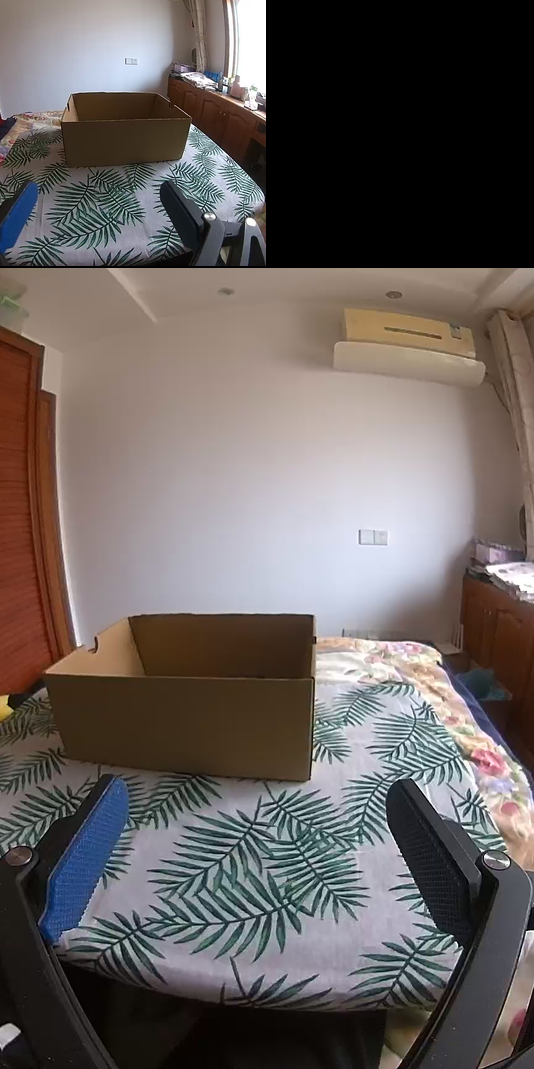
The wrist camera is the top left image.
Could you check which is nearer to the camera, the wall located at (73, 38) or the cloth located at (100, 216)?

It looks like the cloth is nearer.

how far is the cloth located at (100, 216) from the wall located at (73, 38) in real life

Roughly 83.3 inches.

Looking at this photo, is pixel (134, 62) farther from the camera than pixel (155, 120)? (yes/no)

Yes

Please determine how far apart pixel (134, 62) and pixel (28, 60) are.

They're about 56.3 inches apart.

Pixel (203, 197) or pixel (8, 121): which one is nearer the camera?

It's pixel (203, 197).

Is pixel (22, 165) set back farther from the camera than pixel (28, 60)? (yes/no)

No

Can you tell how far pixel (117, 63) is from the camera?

I'd estimate 82.0 inches.

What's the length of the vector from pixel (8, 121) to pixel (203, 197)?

It's about 53.2 inches.

